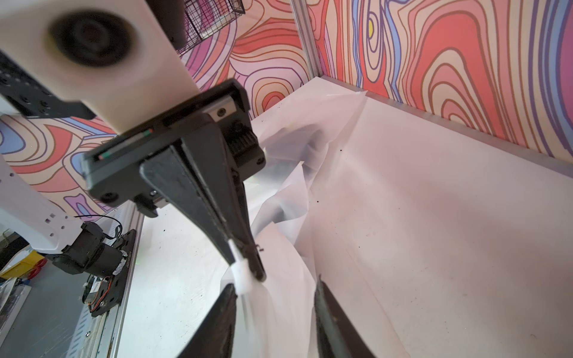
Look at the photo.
How far into the scene is pixel (454, 155), counting from the camera?
A. 32 centimeters B. 69 centimeters
A.
Measure pixel (143, 52) to pixel (146, 289), straight line.
A. 23 centimeters B. 49 centimeters
B.
What is the distance between the camera and pixel (53, 235)?
A. 37 centimeters B. 124 centimeters C. 68 centimeters D. 229 centimeters
A.
